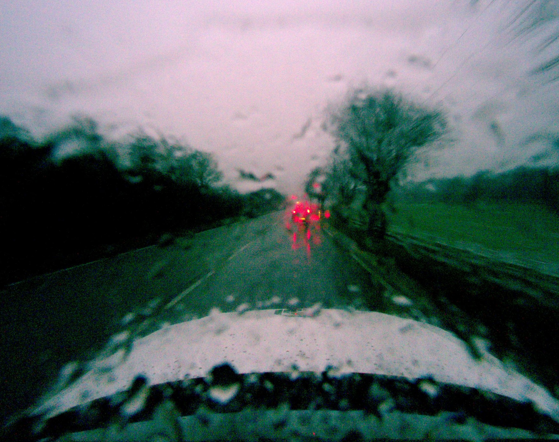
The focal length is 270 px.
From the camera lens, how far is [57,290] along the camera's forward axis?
549 centimetres

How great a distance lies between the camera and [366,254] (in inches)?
331

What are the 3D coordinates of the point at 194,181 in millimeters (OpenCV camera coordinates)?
(-9792, -4614, 32166)

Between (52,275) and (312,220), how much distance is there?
16.7 metres

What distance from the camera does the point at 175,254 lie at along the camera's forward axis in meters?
9.17

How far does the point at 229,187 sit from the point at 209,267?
221ft

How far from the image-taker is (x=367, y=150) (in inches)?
766

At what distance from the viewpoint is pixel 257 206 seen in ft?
197

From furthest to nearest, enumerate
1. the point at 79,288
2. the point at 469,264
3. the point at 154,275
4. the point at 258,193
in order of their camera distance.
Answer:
the point at 258,193
the point at 469,264
the point at 154,275
the point at 79,288

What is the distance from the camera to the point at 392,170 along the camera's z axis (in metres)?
18.8

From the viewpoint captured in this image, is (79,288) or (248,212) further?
(248,212)

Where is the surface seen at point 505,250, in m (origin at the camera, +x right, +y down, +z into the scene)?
(16.83, 2.14, 19.62)

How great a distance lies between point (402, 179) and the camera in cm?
1716

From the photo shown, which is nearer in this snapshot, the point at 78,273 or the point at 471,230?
the point at 78,273

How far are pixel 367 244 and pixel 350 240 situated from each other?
1879mm

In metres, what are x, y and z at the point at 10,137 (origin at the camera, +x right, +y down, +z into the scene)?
(-11.04, -3.44, 11.73)

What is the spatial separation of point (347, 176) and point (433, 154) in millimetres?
13249

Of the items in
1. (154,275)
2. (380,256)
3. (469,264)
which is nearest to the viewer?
(154,275)

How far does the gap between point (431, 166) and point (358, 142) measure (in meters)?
5.78

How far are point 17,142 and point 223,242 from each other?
9.51 metres

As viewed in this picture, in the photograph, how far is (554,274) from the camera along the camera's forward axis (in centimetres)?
1238

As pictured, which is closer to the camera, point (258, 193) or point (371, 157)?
point (371, 157)

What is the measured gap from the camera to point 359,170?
22.3 metres
